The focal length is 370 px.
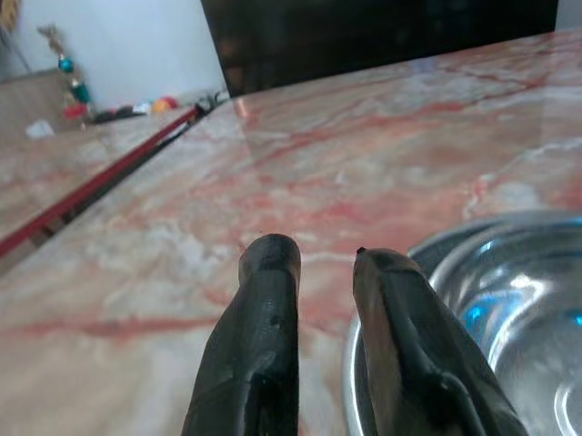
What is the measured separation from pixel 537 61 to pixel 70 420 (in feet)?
2.329

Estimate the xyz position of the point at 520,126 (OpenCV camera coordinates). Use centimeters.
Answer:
(23.6, -9.5, 38.0)

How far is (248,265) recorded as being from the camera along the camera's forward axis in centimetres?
8.9

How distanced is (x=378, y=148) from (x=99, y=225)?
0.336m

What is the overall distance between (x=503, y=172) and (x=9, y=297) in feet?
1.496

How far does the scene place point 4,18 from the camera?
152.1cm

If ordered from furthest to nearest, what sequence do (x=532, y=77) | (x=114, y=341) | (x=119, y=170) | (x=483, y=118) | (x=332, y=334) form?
1. (x=119, y=170)
2. (x=532, y=77)
3. (x=483, y=118)
4. (x=114, y=341)
5. (x=332, y=334)

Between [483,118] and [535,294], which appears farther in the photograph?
[483,118]

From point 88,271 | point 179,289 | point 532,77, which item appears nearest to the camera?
point 179,289

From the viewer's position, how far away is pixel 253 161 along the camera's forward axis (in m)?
0.484

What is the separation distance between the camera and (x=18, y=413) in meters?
0.217

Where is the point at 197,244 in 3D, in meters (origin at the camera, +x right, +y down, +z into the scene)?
(-0.087, 0.024, 0.331)

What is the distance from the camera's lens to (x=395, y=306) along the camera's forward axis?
0.234ft

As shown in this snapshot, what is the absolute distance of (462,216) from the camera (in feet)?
0.896

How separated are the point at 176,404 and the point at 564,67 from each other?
2.035 ft

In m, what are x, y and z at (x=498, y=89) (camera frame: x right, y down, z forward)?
(0.277, -0.174, 0.493)

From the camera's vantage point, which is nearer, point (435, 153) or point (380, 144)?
point (435, 153)

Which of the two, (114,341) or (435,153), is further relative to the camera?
(435,153)

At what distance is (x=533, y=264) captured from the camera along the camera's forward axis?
0.175 m

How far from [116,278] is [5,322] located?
94 mm

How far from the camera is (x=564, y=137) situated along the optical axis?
0.337 metres

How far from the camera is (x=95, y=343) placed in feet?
0.827

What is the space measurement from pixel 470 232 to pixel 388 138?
0.865 ft
